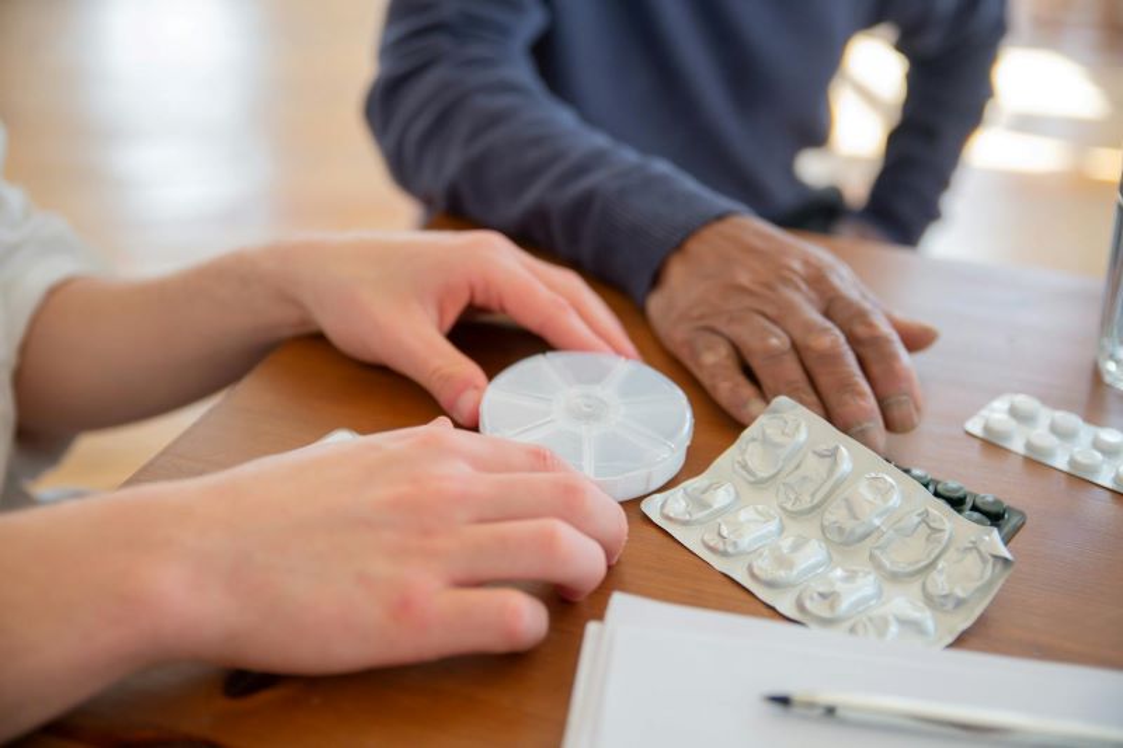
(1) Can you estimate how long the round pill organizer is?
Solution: approx. 3.3 inches
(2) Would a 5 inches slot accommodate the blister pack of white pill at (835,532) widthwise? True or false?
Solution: true
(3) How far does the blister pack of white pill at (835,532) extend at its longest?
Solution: approx. 5.3 inches
